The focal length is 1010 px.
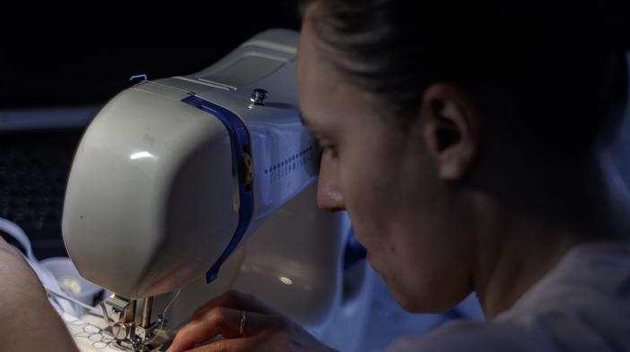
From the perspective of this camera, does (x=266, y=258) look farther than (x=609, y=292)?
Yes

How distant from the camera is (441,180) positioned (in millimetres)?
625

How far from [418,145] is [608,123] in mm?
133

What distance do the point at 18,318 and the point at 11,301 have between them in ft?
0.09

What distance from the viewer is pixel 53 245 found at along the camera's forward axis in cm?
121

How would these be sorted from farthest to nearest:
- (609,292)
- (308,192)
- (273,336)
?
(308,192) → (273,336) → (609,292)

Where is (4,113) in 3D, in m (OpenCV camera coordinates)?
(-0.43, -0.09, 1.40)

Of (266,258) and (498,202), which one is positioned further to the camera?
(266,258)

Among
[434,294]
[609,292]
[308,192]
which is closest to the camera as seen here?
[609,292]

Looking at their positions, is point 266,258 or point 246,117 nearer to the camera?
point 246,117

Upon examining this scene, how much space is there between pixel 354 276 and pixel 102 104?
18.9 inches

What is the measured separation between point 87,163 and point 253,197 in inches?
6.1

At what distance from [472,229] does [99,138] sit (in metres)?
0.27

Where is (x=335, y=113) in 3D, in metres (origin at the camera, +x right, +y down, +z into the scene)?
(0.01, -0.04, 0.65)

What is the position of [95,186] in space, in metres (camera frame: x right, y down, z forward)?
(-0.15, 0.01, 0.71)

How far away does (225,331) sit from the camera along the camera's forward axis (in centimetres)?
86

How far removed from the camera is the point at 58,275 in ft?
3.62

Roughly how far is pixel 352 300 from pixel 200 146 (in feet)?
1.74

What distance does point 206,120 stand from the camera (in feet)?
2.47

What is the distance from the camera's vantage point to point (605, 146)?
26.1 inches

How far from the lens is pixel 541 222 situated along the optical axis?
64 cm

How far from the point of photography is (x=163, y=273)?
0.75 metres

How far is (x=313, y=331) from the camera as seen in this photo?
1.12 m
